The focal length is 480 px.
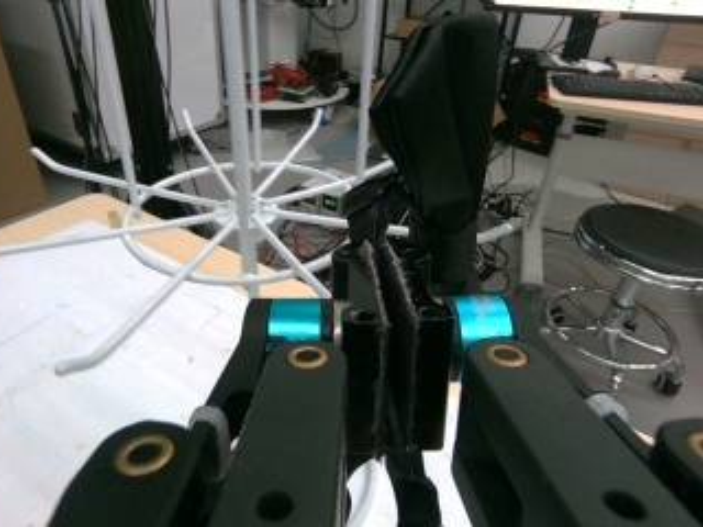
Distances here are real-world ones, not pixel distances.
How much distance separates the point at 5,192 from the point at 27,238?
140.6 cm

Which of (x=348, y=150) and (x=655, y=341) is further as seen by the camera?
(x=348, y=150)

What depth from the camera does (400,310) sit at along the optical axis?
0.088 meters

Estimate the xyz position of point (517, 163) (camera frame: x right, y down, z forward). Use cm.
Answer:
(88.1, -53.4, 259.2)

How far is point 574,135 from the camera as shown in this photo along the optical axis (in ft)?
5.501

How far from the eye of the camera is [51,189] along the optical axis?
74.96 inches

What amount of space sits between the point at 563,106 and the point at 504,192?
1.013 metres

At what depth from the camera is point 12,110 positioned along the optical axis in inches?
60.86

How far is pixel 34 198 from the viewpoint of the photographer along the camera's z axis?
5.655 feet

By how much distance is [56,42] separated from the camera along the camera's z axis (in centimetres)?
171.4

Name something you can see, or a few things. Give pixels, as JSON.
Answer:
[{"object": "strap", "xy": [438, 108]}]

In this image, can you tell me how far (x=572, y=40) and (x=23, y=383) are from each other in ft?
5.546

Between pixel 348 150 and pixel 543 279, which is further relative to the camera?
pixel 348 150

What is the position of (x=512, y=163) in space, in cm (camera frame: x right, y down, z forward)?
(86.1, -53.6, 260.1)

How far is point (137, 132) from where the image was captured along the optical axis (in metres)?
1.239

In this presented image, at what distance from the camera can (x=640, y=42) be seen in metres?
2.232

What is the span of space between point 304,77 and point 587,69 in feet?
5.892

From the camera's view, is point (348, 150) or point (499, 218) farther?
point (348, 150)
